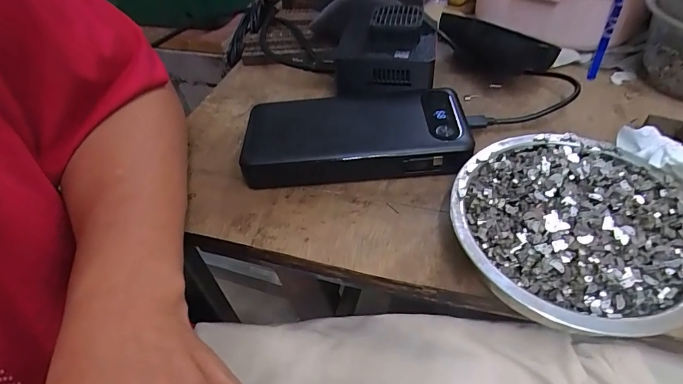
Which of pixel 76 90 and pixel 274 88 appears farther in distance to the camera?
pixel 274 88

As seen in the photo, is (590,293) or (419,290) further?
(419,290)

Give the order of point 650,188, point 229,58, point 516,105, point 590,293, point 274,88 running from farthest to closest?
1. point 229,58
2. point 274,88
3. point 516,105
4. point 650,188
5. point 590,293

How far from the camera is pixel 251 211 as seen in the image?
0.858 feet

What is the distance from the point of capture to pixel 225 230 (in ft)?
0.829

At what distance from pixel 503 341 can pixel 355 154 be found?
139mm

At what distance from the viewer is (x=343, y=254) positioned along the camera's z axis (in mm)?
233

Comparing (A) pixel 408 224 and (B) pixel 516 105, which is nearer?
(A) pixel 408 224

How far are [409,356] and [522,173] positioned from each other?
0.405 ft

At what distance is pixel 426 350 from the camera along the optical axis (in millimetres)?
225

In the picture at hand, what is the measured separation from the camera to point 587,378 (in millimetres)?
192

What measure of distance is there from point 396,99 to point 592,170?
13.6 centimetres

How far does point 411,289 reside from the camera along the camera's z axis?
22.1cm

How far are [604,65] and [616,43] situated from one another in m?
0.028

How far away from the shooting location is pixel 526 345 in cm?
20.8

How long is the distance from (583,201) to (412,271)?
3.87 inches

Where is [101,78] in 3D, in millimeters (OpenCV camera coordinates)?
(-147, -69, 242)

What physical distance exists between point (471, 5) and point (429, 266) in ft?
1.025

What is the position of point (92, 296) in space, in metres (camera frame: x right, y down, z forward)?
(-0.108, 0.045, 0.172)

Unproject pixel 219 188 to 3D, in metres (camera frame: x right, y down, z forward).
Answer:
(-0.087, -0.002, 0.280)

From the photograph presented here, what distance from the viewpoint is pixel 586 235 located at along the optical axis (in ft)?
0.655

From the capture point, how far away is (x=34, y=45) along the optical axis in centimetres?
20.4

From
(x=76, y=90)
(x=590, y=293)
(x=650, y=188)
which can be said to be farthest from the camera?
(x=76, y=90)
